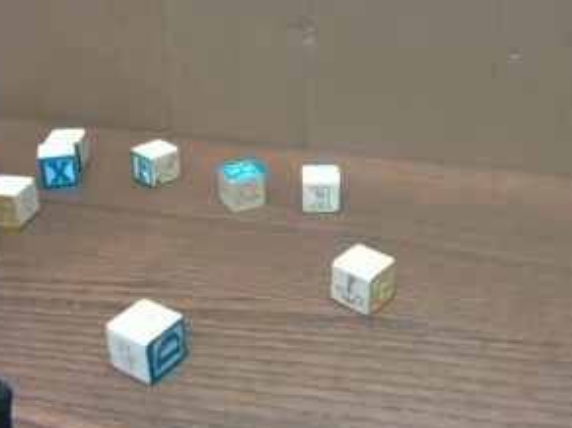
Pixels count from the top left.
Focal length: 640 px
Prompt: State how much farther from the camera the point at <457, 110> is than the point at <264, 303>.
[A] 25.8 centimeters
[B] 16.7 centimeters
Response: B

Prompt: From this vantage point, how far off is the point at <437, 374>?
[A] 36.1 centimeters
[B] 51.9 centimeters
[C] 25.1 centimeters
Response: A

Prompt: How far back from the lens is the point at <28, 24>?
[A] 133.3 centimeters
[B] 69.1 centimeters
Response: B

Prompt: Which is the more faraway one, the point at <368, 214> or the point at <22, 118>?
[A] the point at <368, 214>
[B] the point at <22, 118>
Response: B

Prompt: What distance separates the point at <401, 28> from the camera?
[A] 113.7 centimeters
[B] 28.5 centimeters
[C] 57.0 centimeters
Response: C

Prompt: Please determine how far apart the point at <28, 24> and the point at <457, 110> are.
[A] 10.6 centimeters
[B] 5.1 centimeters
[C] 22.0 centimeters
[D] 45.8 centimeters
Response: D

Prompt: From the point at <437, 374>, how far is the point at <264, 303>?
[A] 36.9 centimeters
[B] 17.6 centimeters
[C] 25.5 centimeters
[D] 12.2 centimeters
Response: D

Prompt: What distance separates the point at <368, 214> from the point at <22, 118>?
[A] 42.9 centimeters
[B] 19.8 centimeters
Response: A

